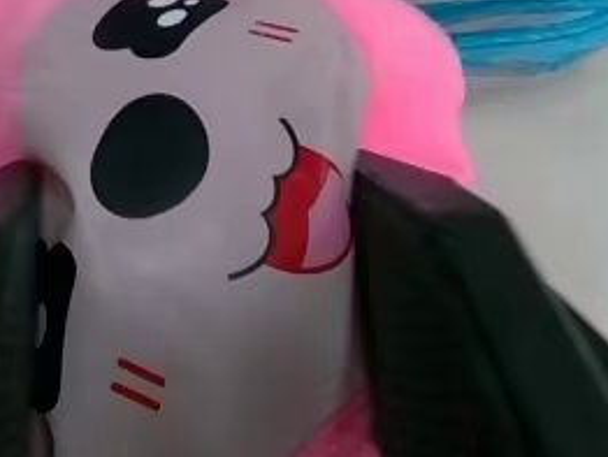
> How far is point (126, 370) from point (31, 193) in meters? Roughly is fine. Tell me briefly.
Roughly 0.02 m.
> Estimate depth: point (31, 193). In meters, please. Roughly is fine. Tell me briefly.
Maybe 0.08 m.
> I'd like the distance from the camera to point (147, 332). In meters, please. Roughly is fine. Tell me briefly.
Somewhere near 0.08 m.
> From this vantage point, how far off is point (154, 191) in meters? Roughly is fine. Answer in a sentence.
It's about 0.09 m away.
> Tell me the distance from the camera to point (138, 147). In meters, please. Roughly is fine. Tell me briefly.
Maybe 0.09 m.
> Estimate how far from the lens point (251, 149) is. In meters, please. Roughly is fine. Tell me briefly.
Roughly 0.09 m.
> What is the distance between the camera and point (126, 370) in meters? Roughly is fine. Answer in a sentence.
It's 0.08 m away.
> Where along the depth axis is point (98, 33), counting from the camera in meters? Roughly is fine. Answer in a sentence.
The camera is 0.10 m from point (98, 33).
